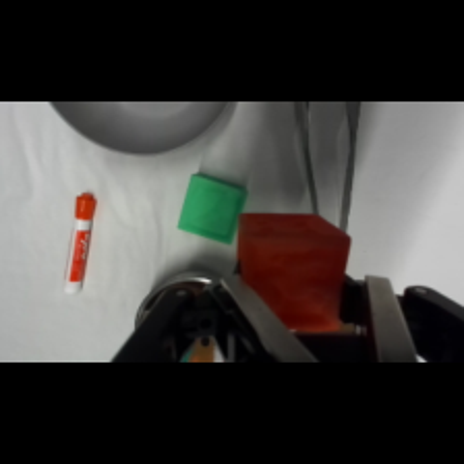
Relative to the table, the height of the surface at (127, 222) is 0.000 m.
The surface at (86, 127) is 0.052 m above the table.
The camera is 0.291 m above the table.
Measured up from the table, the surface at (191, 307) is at 0.195 m.
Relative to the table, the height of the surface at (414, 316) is 0.196 m.
